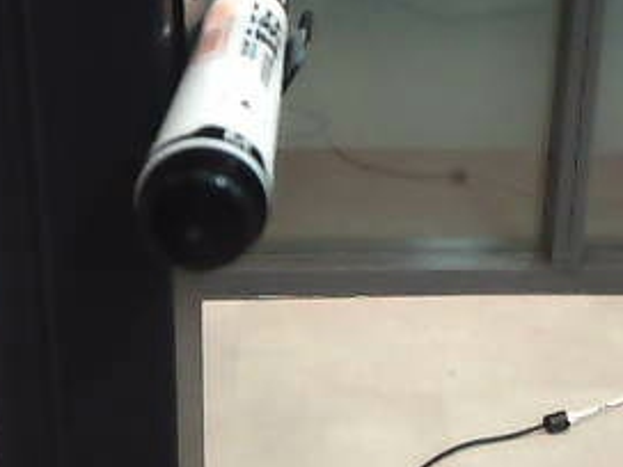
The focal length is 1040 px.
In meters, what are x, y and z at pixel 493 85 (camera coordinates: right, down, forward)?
(0.305, -0.247, 1.715)

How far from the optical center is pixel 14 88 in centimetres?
16.7

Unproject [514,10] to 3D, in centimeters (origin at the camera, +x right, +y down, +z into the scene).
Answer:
(32.9, -36.3, 165.7)

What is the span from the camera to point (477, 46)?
1686mm

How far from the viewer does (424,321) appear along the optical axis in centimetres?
176.0

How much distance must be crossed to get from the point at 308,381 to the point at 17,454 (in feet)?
4.695

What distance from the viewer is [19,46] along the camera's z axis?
0.538ft

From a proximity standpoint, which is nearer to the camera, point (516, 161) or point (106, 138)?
point (106, 138)

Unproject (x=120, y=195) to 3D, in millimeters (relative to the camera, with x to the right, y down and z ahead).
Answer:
(-30, -6, 164)

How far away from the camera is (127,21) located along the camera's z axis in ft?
0.499

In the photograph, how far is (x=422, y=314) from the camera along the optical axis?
1.783 meters

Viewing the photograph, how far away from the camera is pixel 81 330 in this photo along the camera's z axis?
6.90 inches

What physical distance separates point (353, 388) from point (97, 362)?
56.64 inches

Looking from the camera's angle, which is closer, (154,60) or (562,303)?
(154,60)

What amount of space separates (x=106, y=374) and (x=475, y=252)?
5.546ft

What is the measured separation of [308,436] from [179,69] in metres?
1.373

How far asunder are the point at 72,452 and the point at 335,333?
61.23 inches

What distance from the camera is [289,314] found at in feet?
5.865

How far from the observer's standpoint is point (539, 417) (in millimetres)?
1528

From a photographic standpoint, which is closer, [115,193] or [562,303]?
[115,193]

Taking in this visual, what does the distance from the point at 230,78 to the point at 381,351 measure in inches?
61.49
